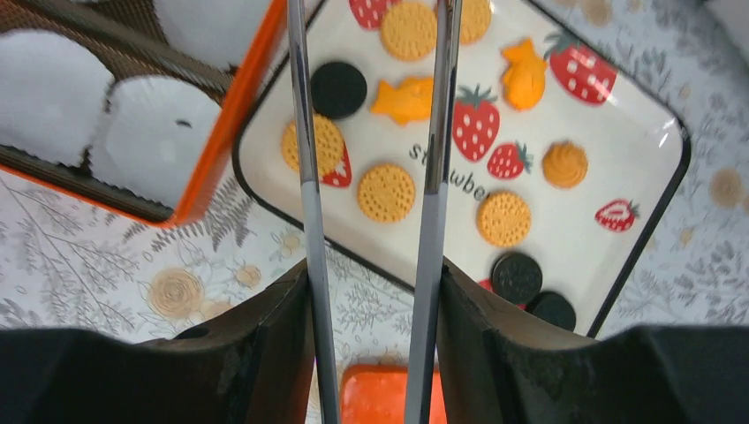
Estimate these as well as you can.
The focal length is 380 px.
1. The white strawberry tray at column 575, row 230: still ahead of the fingertips after they advance 20 cm in the direction they face? Don't guess: give "None" if it isn't shown.
no
